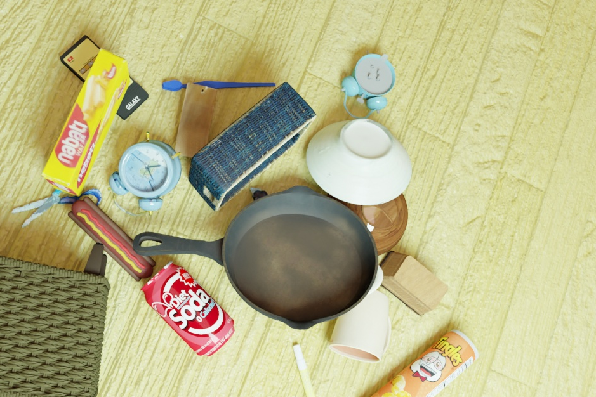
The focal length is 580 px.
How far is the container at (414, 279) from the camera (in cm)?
96.7
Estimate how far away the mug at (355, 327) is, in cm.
93.7
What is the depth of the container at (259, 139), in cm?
88.1
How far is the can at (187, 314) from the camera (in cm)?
87.1
